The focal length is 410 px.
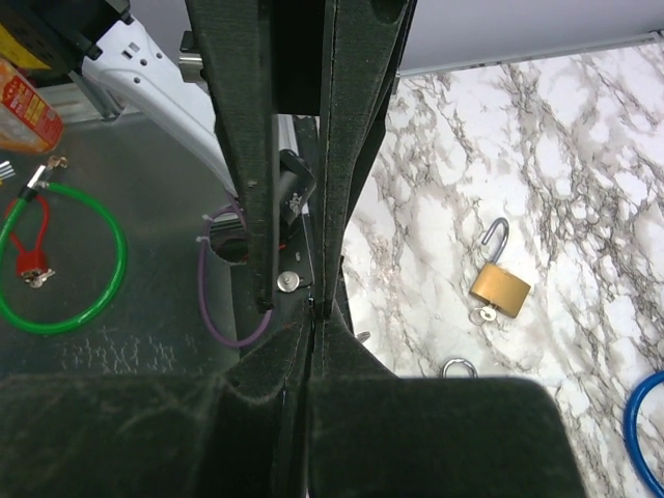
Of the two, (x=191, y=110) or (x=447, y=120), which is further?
(x=447, y=120)

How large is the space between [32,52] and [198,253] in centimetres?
29.5

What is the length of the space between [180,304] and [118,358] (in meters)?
0.103

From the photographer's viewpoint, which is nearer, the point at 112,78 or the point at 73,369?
the point at 112,78

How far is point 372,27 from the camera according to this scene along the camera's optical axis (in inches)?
3.70

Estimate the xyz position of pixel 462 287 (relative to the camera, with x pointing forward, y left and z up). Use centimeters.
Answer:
(55.9, -17.5, -5.0)

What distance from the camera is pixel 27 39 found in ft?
1.149

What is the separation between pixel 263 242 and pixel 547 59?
2.575 feet

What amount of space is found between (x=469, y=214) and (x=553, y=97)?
27.2 centimetres

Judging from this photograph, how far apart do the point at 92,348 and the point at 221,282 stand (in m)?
0.188

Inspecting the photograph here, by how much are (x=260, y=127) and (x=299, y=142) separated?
575mm

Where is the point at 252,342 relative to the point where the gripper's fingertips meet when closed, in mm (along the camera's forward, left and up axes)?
(386, 102, -101)

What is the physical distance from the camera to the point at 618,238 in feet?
1.903

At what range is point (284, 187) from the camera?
472 millimetres

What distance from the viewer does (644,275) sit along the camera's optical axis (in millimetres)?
559

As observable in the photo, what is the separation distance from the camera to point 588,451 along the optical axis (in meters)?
0.483

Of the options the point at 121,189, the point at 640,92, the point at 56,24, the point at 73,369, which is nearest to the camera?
the point at 56,24

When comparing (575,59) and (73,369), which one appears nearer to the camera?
(73,369)

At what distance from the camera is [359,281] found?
1.855 ft

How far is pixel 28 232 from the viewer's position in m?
0.597

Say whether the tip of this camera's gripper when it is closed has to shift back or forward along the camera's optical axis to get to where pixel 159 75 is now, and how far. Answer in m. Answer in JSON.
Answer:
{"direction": "forward", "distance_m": 0.234}

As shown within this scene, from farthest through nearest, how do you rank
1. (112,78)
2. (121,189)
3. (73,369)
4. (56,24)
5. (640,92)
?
(640,92), (121,189), (73,369), (112,78), (56,24)

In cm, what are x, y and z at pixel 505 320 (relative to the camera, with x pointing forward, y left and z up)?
(54.2, -22.8, -9.2)

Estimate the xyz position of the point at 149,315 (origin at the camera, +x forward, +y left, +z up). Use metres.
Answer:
(0.552, 0.252, -0.088)

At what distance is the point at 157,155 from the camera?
0.645m

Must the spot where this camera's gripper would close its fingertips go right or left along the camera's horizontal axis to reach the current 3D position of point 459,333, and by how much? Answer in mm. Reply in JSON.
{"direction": "right", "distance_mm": 170}

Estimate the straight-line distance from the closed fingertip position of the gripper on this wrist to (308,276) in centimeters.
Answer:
41.9
